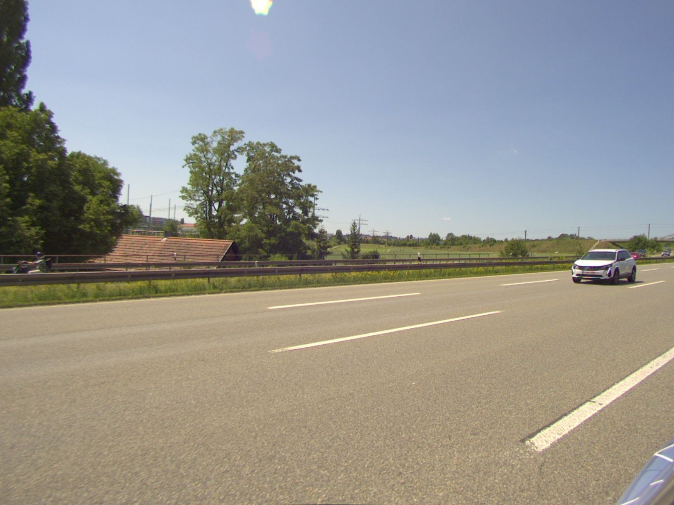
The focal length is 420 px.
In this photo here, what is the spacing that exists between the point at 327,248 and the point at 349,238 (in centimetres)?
283

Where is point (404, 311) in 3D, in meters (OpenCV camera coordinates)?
(1.62, 1.37, 10.12)

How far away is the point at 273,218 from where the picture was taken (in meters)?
39.8

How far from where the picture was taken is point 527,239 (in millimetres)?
72168

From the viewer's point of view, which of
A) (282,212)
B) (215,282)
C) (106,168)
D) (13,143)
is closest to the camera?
(215,282)

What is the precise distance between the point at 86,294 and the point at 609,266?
69.0 feet

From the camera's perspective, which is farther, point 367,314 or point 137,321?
point 367,314

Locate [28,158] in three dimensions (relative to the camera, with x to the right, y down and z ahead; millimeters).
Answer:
(-21108, -6182, 28304)

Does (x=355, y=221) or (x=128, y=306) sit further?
(x=355, y=221)

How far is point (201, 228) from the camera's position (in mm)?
50969

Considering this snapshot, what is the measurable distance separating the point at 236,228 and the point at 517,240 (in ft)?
176

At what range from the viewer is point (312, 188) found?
38.5m

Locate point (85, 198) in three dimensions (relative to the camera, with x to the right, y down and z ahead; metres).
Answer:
(-18.96, -3.89, 31.28)

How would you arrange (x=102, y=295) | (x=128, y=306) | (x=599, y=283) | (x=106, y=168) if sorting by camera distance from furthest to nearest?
1. (x=106, y=168)
2. (x=599, y=283)
3. (x=102, y=295)
4. (x=128, y=306)

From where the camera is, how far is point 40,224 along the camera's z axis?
27.9m

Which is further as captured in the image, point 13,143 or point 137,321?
point 13,143

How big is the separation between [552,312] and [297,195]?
101 feet

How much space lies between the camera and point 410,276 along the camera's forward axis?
21.0 meters

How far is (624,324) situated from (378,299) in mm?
5974

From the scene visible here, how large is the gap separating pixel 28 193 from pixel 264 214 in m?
16.8

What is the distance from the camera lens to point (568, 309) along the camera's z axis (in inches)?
414

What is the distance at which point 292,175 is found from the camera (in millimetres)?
39542

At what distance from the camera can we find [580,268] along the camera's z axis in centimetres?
2018
